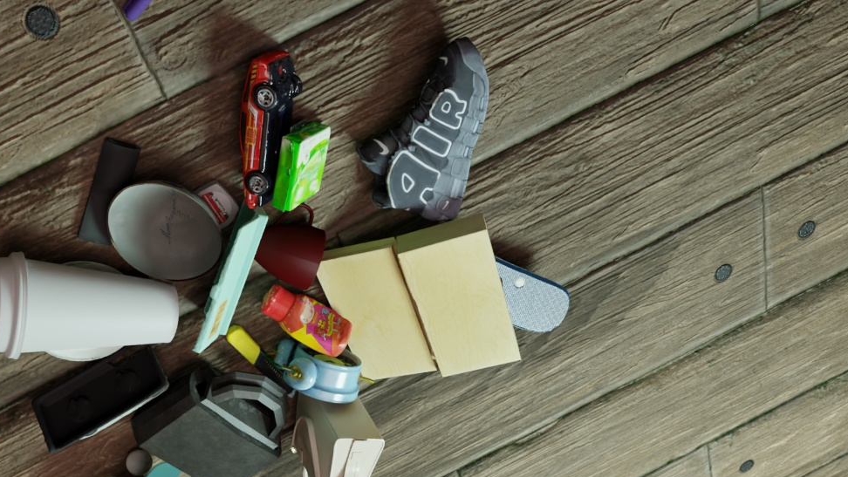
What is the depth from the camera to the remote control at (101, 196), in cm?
101.2
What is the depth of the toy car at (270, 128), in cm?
99.7
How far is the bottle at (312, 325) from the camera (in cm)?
115.9
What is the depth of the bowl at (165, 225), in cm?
102.3
